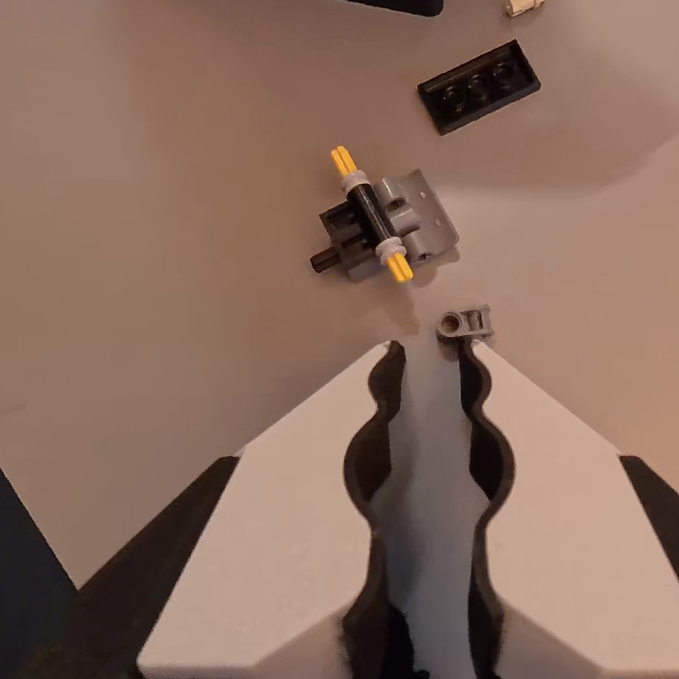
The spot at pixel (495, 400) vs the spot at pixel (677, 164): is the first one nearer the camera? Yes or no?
yes

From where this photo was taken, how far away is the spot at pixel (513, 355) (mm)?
151

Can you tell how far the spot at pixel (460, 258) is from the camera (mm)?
160

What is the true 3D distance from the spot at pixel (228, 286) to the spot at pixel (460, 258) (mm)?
67

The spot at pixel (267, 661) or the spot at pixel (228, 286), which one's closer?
spot at pixel (267, 661)

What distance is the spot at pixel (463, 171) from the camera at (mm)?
166

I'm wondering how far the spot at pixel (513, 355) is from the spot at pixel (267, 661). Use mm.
110

